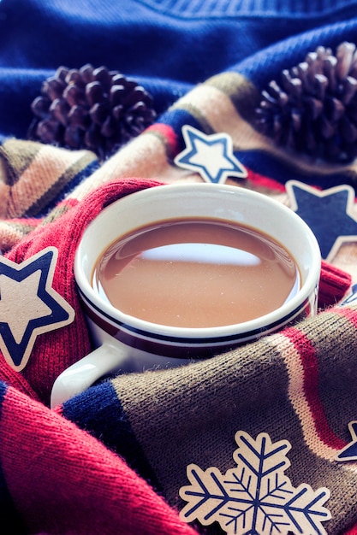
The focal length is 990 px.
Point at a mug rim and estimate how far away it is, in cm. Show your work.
Location: (204, 332)
Endpoints: (75, 275), (318, 275)
Apparent span = 318 - 75 = 243 px
Real span: about 7.7 cm
Distance from the camera = focal length * real span / apparent span = 990 * 7.7 / 243 = 31.4 cm
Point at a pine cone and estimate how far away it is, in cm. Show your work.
Location: (91, 110)
Endpoints: (32, 112), (152, 108)
Apparent span = sqrt((152 - 32)^2 + (112 - 108)^2) = 120 px
Real span: about 5.9 cm
Distance from the camera = focal length * real span / apparent span = 990 * 5.9 / 120 = 48.7 cm
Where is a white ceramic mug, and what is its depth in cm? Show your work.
Location: (164, 339)
Endpoints: (51, 396), (295, 214)
Apparent span = sqrt((295 - 51)^2 + (396 - 214)^2) = 304 px
Real span: about 10.0 cm
Distance from the camera = focal length * real span / apparent span = 990 * 10.0 / 304 = 32.6 cm
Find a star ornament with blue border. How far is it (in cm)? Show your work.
Location: (209, 155)
Endpoints: (182, 135), (246, 177)
Apparent span = sqrt((246 - 182)^2 + (177 - 135)^2) = 77 px
Real span: about 3.6 cm
Distance from the camera = focal length * real span / apparent span = 990 * 3.6 / 77 = 46.3 cm
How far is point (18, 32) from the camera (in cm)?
56.6
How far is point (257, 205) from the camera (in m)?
0.363
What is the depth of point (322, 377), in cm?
32.9
